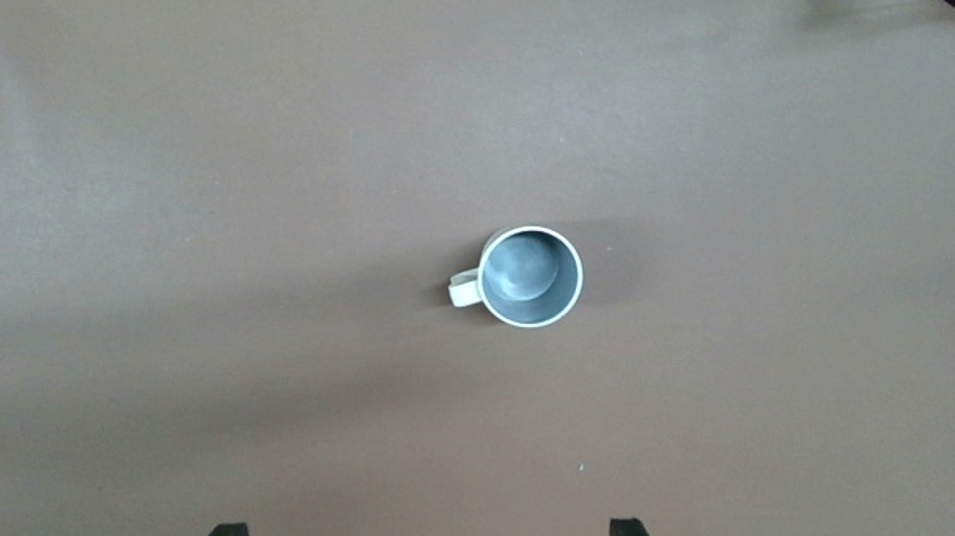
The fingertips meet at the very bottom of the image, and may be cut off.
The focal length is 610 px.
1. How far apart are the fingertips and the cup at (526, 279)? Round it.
approx 43 centimeters
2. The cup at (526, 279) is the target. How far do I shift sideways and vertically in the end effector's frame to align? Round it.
7 centimeters to the right, 4 centimeters up
